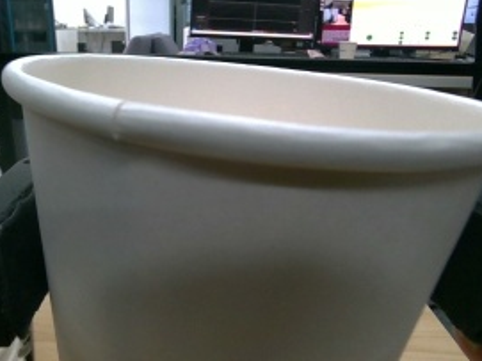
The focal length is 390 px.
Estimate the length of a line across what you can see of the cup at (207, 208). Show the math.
Actual span ≈ 6.8 cm
Opposite edges: (38, 208), (472, 208)
Span in the image = 472 - 38 = 434 px
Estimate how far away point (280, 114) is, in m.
0.13
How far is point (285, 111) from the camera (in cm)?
13.0
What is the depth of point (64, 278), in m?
0.07
